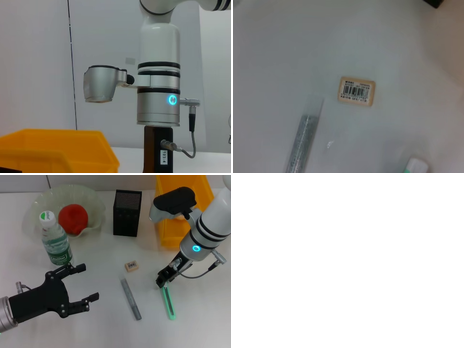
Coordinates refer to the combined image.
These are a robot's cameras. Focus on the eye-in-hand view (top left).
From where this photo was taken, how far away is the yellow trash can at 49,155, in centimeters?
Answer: 42.5cm
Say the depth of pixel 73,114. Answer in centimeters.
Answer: 92.6cm
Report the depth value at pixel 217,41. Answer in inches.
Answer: 88.0in
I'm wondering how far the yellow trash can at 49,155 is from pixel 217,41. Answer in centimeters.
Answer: 206.0cm
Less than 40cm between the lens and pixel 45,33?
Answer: no
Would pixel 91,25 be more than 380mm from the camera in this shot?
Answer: yes
